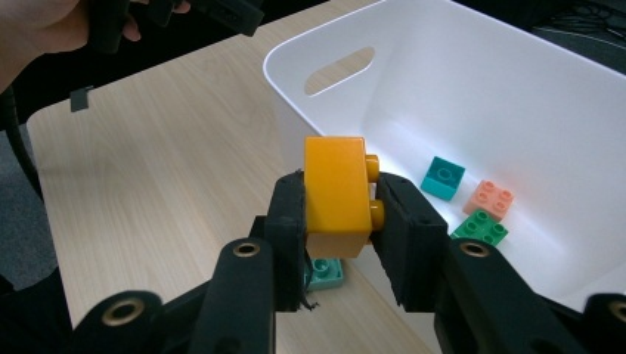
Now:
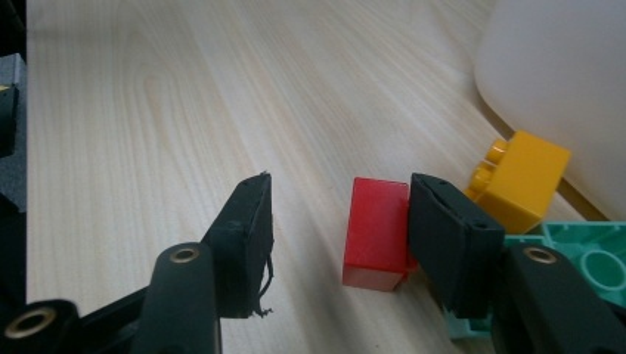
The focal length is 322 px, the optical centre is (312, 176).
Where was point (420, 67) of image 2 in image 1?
[270, 172]
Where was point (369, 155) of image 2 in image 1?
[242, 225]
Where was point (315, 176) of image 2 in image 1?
[215, 239]
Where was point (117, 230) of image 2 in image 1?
[114, 281]
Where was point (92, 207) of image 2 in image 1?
[99, 271]
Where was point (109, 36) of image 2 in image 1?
[93, 168]
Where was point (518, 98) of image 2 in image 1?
hidden
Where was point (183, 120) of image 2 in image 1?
[144, 217]
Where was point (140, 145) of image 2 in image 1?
[121, 234]
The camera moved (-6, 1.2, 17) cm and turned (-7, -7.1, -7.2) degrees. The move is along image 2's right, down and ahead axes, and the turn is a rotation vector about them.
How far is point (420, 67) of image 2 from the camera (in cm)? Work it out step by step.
Match in image 1: (270, 172)
Lens distortion: small
Corrected for the turn = (270, 172) rotated by (7, 7.1, 7.2) degrees = (313, 130)
Disparity in x = 313 - 420 = -107 px
Pixels from centre = 313 - 312 = 1 px
Depth = (focal length × move right - pixels from centre × move ahead) / disparity = (322 × (-6) - 1 × 17) / (-107) = (-1932 - 17) / (-107) = -1949 / (-107) = 18.2 cm
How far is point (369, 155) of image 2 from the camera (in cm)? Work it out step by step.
Match in image 1: (242, 225)
Lens distortion: small
Corrected for the turn = (242, 225) rotated by (7, 7.1, 7.2) degrees = (280, 178)
Disparity in x = 280 - 369 = -89 px
Pixels from centre = 280 - 312 = -32 px
Depth = (focal length × move right - pixels from centre × move ahead) / disparity = (322 × (-6) - (-32) × 17) / (-89) = (-1932 - (-544)) / (-89) = -1388 / (-89) = 15.6 cm
